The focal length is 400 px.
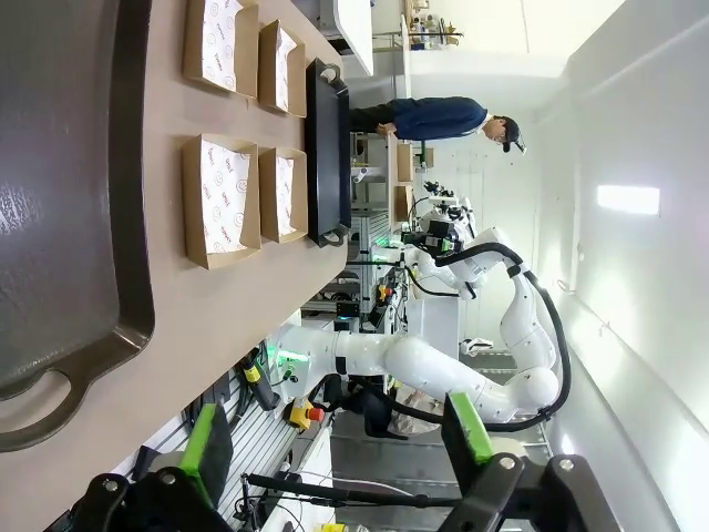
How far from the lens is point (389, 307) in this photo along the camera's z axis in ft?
9.537

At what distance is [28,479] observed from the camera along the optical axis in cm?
19.4

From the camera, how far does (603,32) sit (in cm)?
250.5

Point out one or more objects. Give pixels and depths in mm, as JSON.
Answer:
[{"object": "boxes", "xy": [222, 200], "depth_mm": 490}]

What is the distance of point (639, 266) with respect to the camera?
93.57 inches

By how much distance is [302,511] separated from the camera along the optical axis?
996 mm

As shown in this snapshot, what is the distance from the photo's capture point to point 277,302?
68.2 cm

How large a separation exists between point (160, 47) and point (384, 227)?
7.861 ft

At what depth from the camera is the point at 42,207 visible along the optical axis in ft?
0.737

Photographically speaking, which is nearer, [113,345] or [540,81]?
[113,345]

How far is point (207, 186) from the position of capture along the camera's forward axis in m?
0.453

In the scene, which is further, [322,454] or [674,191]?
[674,191]

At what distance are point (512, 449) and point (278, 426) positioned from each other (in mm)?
1038

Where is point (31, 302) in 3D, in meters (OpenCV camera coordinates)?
(-0.220, 0.020, 0.218)

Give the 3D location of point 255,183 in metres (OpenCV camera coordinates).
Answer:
(-0.126, -0.124, 0.530)

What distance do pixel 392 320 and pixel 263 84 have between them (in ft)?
8.042

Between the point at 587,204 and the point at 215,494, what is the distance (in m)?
4.020
